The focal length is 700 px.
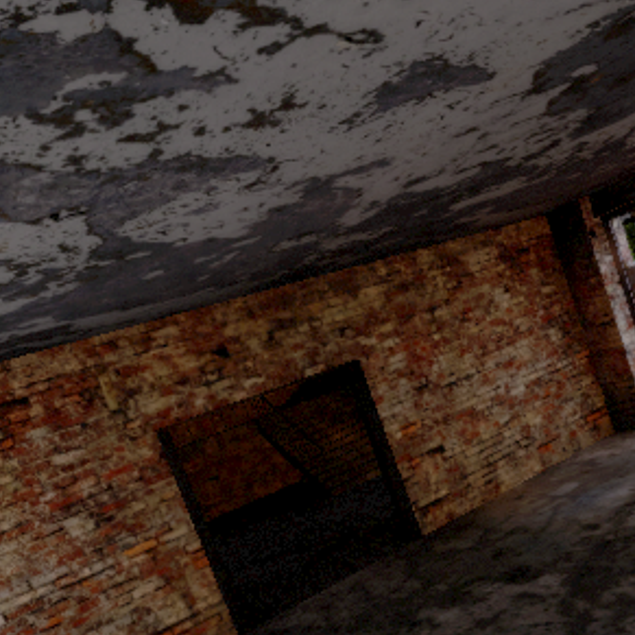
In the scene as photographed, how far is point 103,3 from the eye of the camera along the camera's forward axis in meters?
2.06

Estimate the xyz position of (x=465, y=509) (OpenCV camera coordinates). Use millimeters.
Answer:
(1822, 2357, 8108)

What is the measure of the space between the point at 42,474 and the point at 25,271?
2892 mm

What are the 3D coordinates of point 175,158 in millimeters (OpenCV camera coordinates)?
(-580, -638, 3249)

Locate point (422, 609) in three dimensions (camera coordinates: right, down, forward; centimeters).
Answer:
(89, 248, 551)

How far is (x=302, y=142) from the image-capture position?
3.60 metres

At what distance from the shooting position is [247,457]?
16471 millimetres

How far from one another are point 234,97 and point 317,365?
5078mm

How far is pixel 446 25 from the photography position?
9.37 ft

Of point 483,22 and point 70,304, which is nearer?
point 483,22

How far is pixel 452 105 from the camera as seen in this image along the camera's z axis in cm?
382

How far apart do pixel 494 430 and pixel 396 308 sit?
2000 millimetres

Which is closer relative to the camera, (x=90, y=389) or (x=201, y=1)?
(x=201, y=1)

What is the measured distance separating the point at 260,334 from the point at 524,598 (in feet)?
12.8

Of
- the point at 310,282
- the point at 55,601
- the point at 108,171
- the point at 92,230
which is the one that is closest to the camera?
the point at 108,171

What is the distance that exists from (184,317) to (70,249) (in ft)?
10.7

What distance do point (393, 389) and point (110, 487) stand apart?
3.28 metres

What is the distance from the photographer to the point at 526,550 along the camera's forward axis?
598 centimetres

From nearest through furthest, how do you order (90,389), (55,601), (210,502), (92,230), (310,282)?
(92,230), (55,601), (90,389), (310,282), (210,502)

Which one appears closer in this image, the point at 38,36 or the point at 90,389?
the point at 38,36

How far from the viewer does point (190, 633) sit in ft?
21.2

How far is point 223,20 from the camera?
232cm

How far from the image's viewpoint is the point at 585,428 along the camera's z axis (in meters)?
9.24
